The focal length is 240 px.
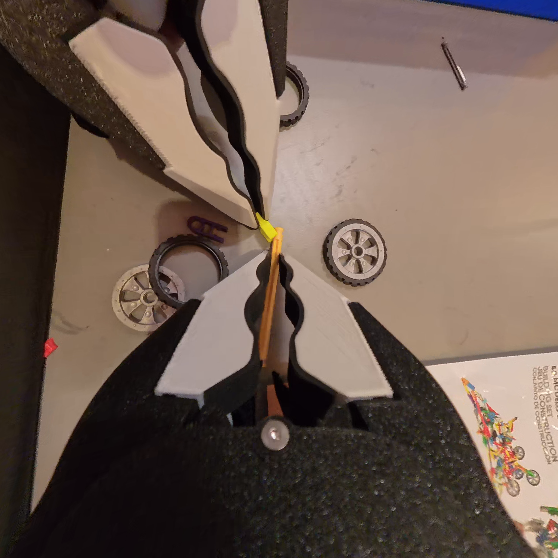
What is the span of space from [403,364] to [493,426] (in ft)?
0.581

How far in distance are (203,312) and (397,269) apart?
146 mm

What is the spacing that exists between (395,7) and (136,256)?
0.906 feet

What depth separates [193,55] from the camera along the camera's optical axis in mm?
95

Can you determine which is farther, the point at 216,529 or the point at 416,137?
the point at 416,137

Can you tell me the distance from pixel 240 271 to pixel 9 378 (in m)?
0.124

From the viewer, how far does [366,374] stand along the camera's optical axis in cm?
6.8

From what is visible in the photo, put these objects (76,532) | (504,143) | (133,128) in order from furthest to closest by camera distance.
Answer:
1. (504,143)
2. (133,128)
3. (76,532)

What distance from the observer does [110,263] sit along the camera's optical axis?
0.464ft

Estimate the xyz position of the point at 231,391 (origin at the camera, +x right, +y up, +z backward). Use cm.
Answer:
(-1.3, -3.1, -6.7)

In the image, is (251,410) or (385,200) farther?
(385,200)

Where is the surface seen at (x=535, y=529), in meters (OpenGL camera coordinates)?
(0.179, -0.176, -0.170)

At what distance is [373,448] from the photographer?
49 millimetres

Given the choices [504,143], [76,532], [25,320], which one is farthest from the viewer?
[504,143]

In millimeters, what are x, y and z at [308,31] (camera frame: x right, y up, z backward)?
(22, 182, -179)

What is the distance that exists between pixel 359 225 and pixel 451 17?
8.21 inches

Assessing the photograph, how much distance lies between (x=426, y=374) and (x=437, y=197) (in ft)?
0.562

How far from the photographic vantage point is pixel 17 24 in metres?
0.063

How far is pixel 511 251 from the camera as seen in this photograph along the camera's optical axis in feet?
0.650

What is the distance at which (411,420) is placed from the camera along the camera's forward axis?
58 millimetres

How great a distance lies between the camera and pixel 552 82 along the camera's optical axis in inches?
8.77

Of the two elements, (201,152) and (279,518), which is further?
(201,152)

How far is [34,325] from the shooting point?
12.4 cm
